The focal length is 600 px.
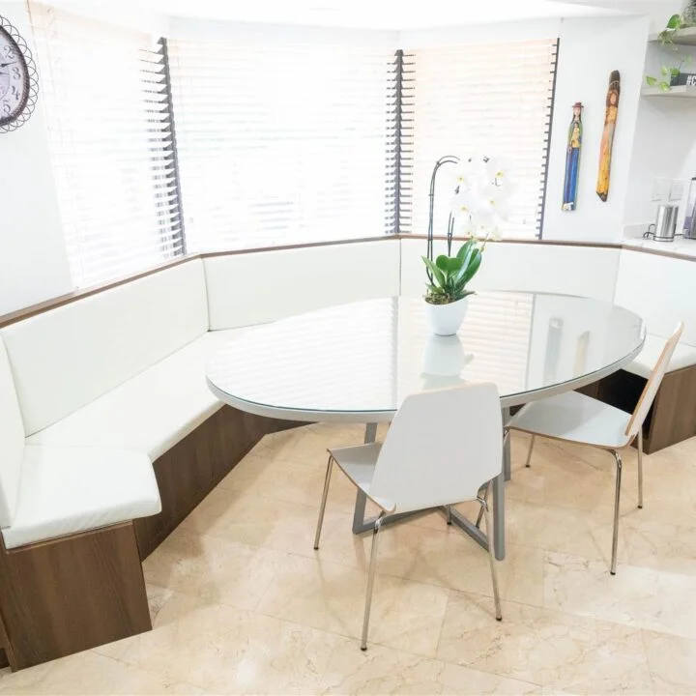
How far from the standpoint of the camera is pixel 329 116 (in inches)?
148

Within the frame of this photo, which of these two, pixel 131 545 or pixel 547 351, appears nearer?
pixel 131 545

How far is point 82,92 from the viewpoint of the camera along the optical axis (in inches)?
108

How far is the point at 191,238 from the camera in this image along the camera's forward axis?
361 cm

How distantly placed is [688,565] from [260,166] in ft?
9.84

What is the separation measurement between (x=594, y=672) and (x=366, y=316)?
5.00 ft

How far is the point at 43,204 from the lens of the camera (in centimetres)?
246

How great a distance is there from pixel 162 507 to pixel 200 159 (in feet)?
6.81

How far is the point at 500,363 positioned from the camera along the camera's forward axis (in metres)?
2.05

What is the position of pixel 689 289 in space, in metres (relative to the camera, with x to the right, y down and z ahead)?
(1.73, -0.30, 3.02)

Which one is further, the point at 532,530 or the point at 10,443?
the point at 532,530

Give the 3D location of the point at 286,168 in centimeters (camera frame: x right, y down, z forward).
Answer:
(-39, -113, 374)

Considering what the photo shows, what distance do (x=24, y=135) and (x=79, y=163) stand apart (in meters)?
0.42

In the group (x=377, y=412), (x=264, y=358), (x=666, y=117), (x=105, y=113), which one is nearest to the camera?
(x=377, y=412)

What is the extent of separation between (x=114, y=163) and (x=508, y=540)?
2.56 metres

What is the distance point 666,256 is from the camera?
314 centimetres

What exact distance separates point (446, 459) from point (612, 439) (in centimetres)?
81

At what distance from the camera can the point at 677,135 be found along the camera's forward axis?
3.52 metres

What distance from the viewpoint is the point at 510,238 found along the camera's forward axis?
370 centimetres

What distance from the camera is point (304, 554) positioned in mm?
2264

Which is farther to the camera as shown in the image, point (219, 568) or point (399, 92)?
point (399, 92)

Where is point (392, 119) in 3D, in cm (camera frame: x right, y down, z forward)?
(30, -150, 391)

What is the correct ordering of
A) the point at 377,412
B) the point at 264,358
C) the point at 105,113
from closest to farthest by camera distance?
the point at 377,412 < the point at 264,358 < the point at 105,113
